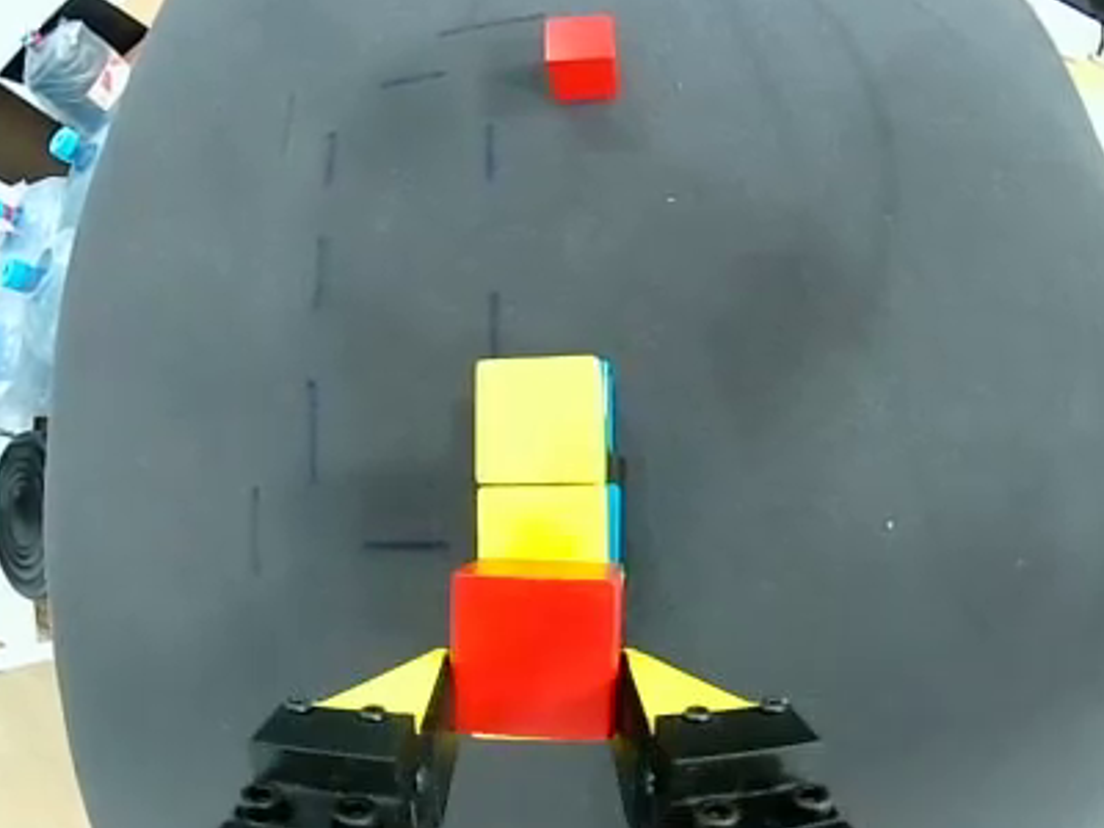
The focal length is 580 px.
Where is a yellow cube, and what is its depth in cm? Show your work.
Position in the image: (539, 404)
Edges: (476, 420), (608, 420)
Span in pixels = 608 - 476 = 132 px
Real span: about 3.2 cm
Distance from the camera = focal length * real span / span in pixels = 580 * 3.2 / 132 = 14.1 cm
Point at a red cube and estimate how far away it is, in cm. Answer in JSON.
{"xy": [534, 625], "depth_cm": 10.9}
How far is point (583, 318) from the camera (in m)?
0.23
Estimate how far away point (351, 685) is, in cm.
22.8
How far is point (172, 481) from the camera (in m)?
0.26
